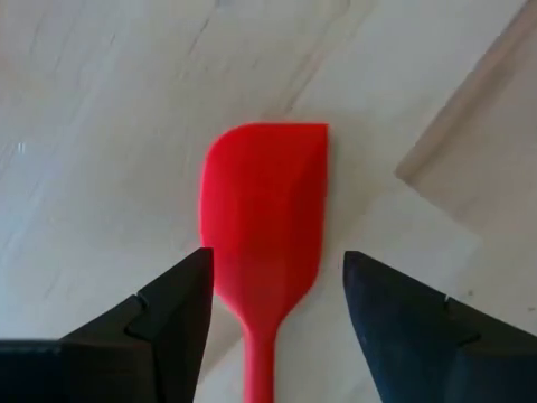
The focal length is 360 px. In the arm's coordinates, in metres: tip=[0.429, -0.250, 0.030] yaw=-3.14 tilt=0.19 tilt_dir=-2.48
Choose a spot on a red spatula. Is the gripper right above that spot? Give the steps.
Red spatula: at (265, 224)
Spot straight below the gripper: (272, 261)
Offset right in the picture ≈ -0.002 m
Offset up in the picture ≈ 0.012 m
Picture right, in the arm's axes = (cos(yaw), sin(yaw)) = (cos(-3.14), sin(-3.14)) = (-1.000, -0.002)
Picture up, in the arm's axes = (-sin(yaw), cos(yaw)) = (0.002, -1.000)
Move = offset right × picture right + offset up × picture up = -0.002 × (-1.000, -0.002) + 0.012 × (0.002, -1.000) = (0.002, -0.012) m
New position = tip + move = (0.429, -0.250) + (0.002, -0.012) = (0.431, -0.262) m
Distance to move = √(0.002² + (-0.012)²) = 0.012 m
Lined up (within 0.02 m)? 0.012 < 0.02, so yes
